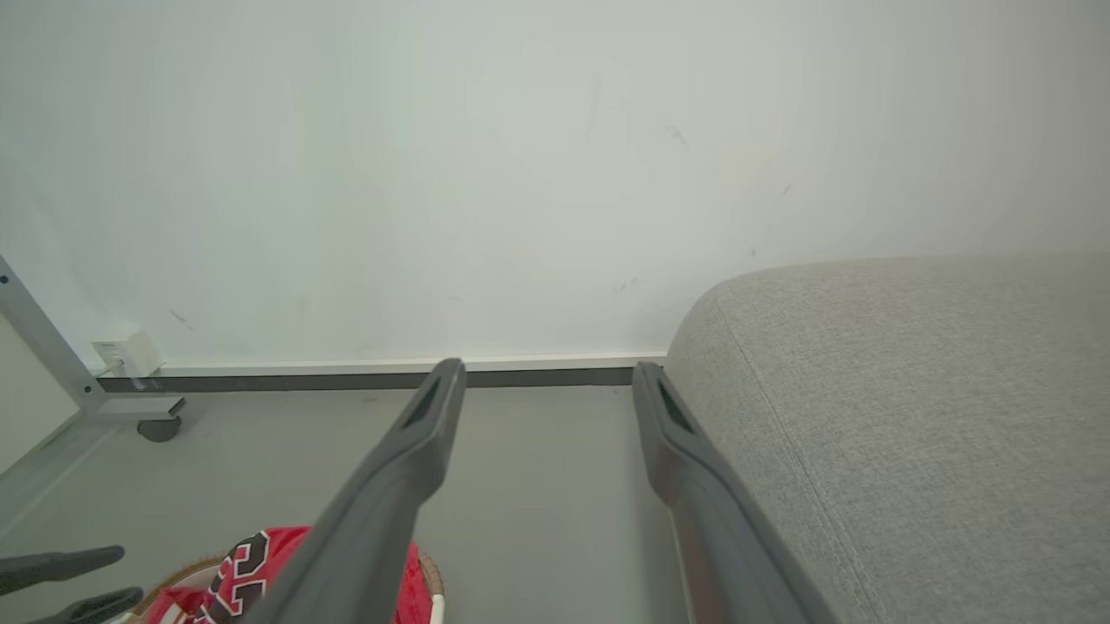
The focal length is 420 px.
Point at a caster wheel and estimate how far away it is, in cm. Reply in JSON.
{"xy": [160, 425], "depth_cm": 75.8}
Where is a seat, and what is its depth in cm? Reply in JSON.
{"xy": [910, 417], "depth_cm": 22.8}
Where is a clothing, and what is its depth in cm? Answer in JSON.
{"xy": [251, 563], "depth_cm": 39.1}
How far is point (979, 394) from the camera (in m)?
0.22
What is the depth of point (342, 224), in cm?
66.3
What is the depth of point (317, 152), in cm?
60.2
